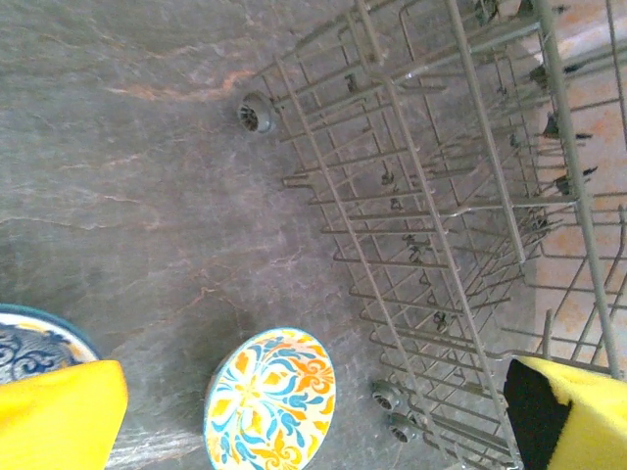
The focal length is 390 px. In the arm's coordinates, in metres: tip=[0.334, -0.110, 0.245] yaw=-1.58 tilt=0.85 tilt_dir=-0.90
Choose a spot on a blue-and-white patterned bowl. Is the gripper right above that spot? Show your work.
Blue-and-white patterned bowl: at (40, 343)
Going straight down, the gripper lands at: (100, 297)
Gap right in the image ≈ -0.039 m
Gap up in the image ≈ -0.019 m
Image right, in the arm's axes = (cos(yaw), sin(yaw)) = (cos(-1.58), sin(-1.58)) = (-0.009, -1.000)
Image up, in the arm's axes = (-sin(yaw), cos(yaw)) = (1.000, -0.009)
Move = gap right * image right + gap up * image up = -0.039 * (-0.009, -1.000) + (-0.019) * (1.000, -0.009) = (-0.019, 0.039) m
Target = tip + move = (0.334, -0.110) + (-0.019, 0.039) = (0.315, -0.071) m
Length of the move = sqrt((-0.019)^2 + 0.039^2) = 0.043 m
Lined up (within 0.02 m)? 0.043 >= 0.02, so no
